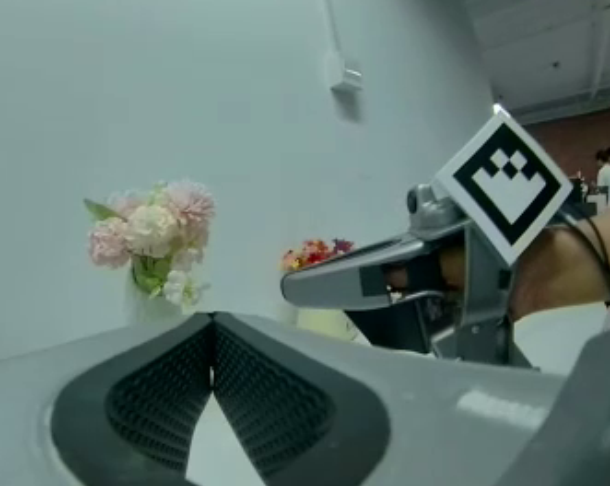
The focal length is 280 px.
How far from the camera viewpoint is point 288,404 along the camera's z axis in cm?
8.0

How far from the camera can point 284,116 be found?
550 millimetres

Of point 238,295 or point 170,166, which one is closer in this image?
point 170,166

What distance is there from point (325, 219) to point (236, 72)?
373 millimetres

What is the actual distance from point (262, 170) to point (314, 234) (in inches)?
7.41

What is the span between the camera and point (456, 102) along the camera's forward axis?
1.264m

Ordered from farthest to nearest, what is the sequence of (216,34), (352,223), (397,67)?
(397,67) → (352,223) → (216,34)

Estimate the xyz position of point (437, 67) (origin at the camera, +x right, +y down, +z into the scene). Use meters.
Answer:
(0.663, -0.762, 1.140)

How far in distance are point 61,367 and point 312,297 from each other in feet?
0.480

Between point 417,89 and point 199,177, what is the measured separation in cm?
93.6

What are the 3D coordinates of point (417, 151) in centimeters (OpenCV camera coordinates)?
(40.0, -29.7, 94.9)

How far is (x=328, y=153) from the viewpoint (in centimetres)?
64.4

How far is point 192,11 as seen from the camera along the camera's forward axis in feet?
1.259

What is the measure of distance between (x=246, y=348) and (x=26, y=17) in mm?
551

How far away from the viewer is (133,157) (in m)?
0.357

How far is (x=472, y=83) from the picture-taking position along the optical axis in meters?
1.525

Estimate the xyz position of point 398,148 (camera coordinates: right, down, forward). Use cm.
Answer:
(30.5, -28.4, 86.2)

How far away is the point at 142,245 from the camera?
195 mm

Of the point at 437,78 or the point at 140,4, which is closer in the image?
the point at 140,4

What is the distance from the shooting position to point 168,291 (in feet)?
0.682

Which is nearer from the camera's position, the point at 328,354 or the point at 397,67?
the point at 328,354

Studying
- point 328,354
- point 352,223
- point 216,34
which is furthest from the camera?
point 352,223

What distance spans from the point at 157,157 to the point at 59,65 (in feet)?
0.728
